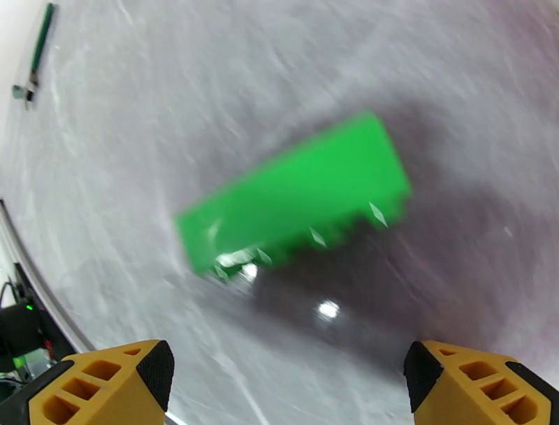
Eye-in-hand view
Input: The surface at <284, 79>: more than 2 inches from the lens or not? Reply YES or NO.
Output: YES.
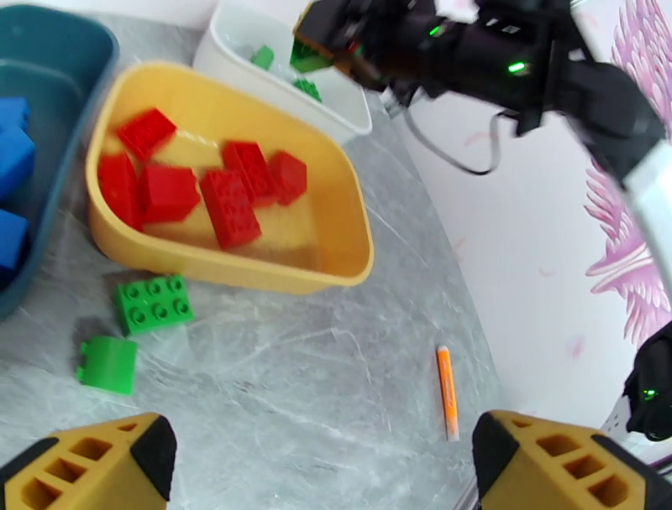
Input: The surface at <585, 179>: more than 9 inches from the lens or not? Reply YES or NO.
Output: YES.
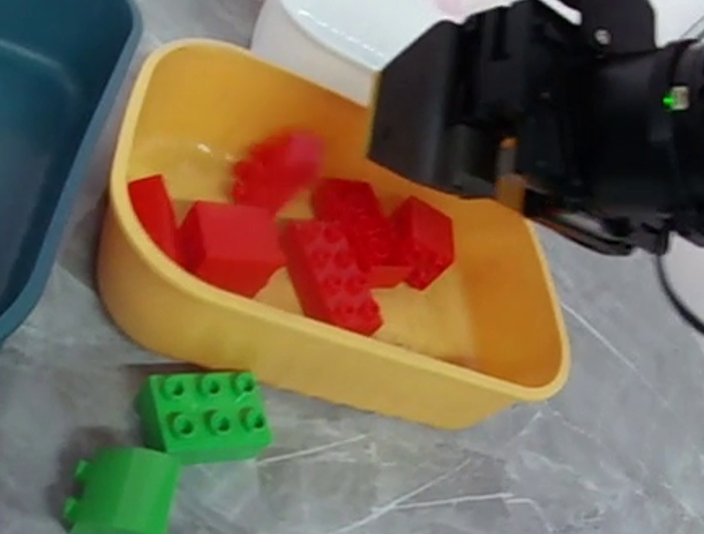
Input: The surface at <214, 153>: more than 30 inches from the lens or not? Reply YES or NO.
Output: NO.
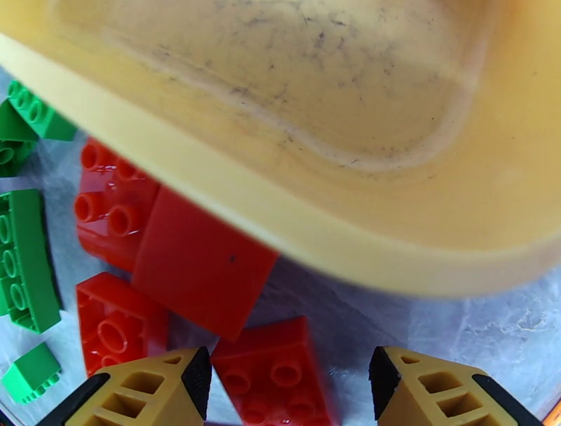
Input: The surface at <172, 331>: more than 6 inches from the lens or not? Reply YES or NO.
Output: NO.
